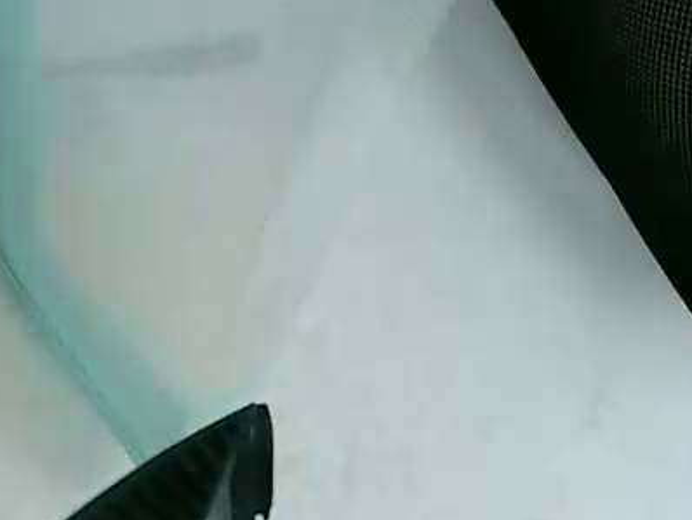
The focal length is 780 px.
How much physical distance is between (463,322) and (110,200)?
17.9 centimetres

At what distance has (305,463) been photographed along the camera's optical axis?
0.318 metres

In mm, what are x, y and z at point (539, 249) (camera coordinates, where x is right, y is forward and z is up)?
(106, 435, 5)

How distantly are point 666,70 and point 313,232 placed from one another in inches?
10.52

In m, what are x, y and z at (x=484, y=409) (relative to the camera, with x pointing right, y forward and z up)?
(0.066, 0.376, -0.072)

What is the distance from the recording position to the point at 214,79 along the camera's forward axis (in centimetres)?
37.9

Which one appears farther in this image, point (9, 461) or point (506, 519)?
point (506, 519)

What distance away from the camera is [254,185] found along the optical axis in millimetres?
353

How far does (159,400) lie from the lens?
0.296 m

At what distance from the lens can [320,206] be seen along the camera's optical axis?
1.207 feet

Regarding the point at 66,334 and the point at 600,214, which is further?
the point at 600,214

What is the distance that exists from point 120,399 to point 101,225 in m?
0.070

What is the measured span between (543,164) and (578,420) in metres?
0.148

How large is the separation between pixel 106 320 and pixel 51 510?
0.072 metres

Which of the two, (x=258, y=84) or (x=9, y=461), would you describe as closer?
(x=9, y=461)

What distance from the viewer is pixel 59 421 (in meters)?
0.276

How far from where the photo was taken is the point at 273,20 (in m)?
0.408

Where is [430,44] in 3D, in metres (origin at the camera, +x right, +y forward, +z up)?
(0.046, 0.445, 0.119)

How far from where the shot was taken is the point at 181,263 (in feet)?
1.053

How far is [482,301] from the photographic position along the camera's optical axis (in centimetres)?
40.0

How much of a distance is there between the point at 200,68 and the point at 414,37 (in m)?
0.127
